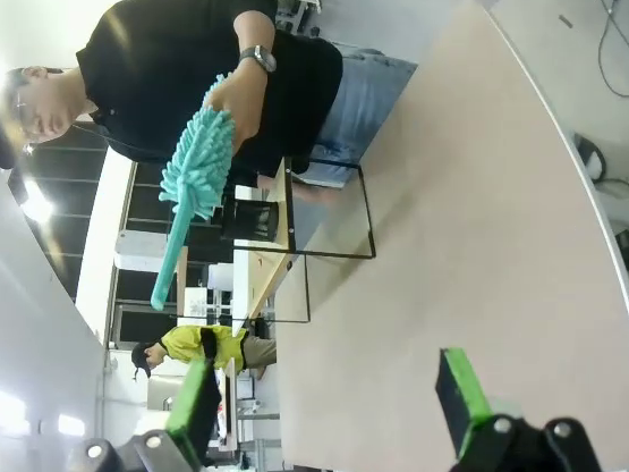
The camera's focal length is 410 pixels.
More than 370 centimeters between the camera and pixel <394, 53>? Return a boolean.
False
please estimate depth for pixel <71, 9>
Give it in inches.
117.4 inches.
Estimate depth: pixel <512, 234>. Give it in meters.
0.403 meters.
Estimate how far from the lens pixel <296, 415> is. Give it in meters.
1.079 meters.
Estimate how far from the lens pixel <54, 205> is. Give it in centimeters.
489.5 centimeters.
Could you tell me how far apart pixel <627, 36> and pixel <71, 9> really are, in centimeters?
417.5 centimeters.
